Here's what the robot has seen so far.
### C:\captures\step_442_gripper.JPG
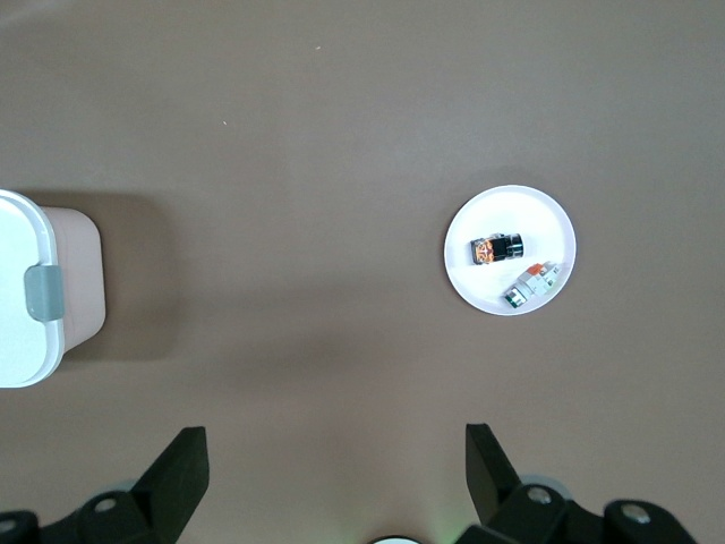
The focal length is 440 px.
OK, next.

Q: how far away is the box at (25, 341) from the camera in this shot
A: 51.0 cm
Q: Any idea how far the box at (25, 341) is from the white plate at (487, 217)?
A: 60.6 cm
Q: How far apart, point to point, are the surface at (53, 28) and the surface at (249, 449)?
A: 67.4 cm
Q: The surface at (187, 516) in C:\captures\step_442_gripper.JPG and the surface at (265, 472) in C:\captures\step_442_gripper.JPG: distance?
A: 62.4 cm
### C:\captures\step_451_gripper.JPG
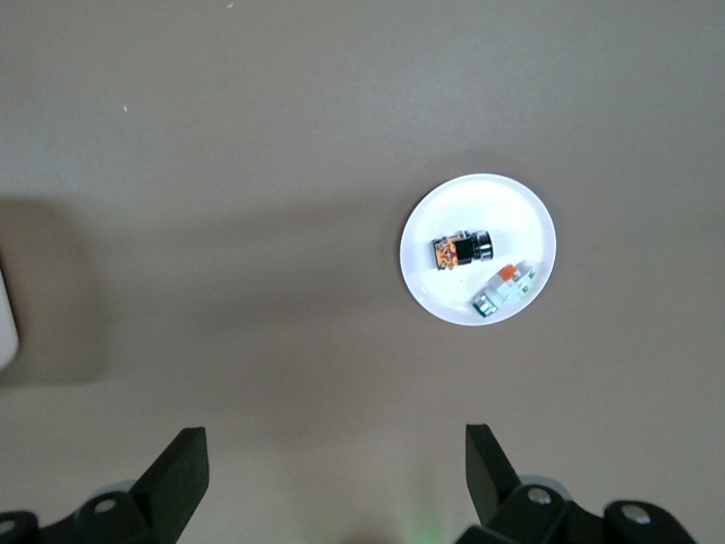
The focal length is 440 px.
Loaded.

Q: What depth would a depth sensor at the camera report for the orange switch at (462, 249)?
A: 51.0 cm
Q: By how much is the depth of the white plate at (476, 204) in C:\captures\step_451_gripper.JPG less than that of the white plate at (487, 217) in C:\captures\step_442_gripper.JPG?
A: 10.6 cm
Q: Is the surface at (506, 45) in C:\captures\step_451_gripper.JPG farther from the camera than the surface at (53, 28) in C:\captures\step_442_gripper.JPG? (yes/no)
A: no
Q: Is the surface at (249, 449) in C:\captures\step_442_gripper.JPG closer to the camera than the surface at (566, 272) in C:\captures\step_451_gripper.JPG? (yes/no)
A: no
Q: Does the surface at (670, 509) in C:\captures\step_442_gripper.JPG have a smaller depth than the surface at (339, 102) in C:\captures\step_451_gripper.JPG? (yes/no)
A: no
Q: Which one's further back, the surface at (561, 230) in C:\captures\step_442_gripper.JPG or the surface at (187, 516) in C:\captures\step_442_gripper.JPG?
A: the surface at (561, 230) in C:\captures\step_442_gripper.JPG
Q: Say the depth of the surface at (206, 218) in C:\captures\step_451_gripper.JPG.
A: 53.2 cm
